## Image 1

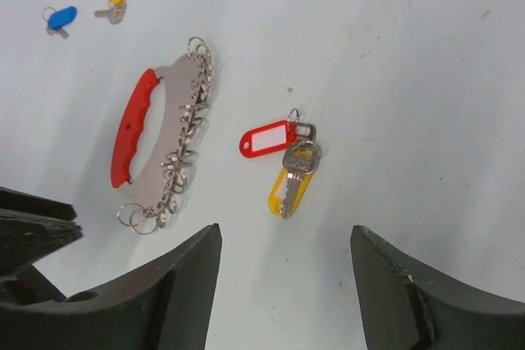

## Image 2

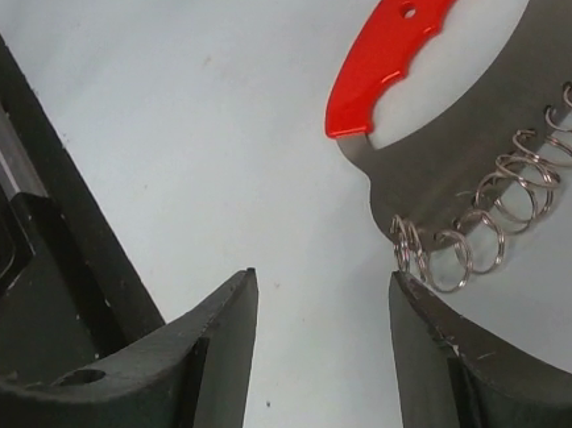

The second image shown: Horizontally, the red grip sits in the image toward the right.
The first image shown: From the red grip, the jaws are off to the right as seen in the photo.
